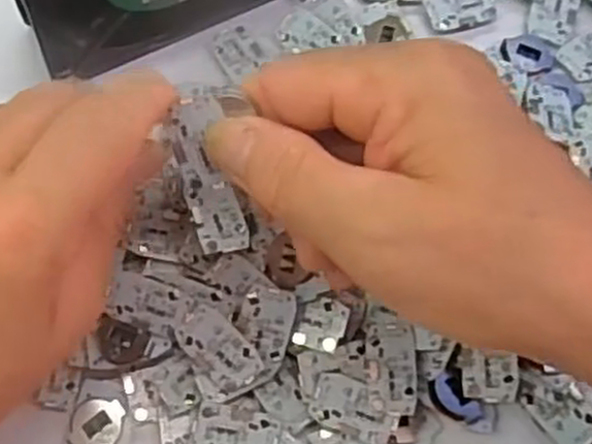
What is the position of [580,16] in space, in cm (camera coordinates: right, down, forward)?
(11.8, -8.8, 34.9)

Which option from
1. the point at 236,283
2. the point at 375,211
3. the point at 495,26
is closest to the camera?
the point at 375,211

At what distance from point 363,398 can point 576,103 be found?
15.0 centimetres

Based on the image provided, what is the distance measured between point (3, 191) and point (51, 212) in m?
0.012

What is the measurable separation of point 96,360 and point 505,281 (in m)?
0.147

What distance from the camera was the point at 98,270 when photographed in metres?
0.217

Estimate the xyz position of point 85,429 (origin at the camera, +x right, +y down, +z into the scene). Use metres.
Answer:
(-0.075, 0.073, 0.278)

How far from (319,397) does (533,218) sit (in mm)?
115

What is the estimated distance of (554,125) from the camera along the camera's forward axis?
1.059 feet

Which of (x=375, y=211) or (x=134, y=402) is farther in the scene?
(x=134, y=402)

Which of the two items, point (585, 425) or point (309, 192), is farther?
point (585, 425)

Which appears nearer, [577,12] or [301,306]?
[301,306]

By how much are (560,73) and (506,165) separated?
164mm

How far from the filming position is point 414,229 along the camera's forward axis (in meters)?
0.191

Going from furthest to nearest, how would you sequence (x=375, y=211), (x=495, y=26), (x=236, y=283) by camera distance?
(x=495, y=26)
(x=236, y=283)
(x=375, y=211)

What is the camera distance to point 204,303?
272 millimetres

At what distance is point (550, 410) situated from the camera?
298mm

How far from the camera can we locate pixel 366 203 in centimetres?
19.5

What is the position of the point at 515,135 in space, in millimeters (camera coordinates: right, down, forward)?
(52, -21, 201)

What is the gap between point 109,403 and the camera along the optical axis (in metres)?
0.281

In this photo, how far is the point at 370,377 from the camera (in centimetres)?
28.0

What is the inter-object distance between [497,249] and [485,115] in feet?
0.109

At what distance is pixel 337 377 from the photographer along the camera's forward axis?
0.280 meters
